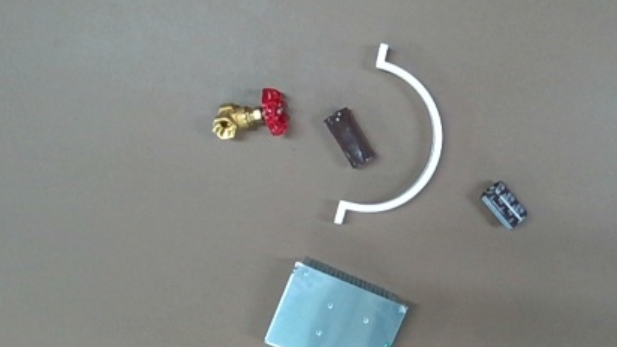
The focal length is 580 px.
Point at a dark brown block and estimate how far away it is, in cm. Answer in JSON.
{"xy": [351, 136], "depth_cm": 61.9}
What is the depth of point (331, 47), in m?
0.630
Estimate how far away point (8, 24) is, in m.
0.627
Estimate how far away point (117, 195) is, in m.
0.650
